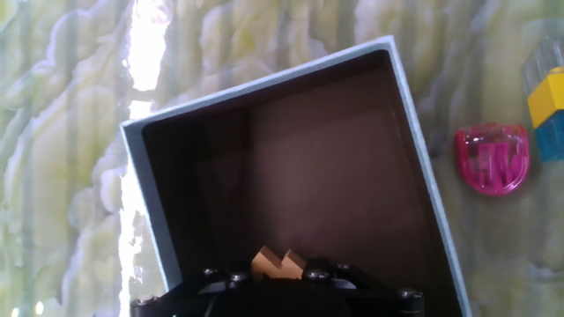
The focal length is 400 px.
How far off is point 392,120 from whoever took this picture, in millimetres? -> Close to 252 millimetres.
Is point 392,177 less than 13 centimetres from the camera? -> No.
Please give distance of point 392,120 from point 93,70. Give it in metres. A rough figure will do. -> Close to 0.22 metres.
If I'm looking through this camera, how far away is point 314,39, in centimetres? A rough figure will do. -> Depth: 26 centimetres.
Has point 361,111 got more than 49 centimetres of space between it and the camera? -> No.
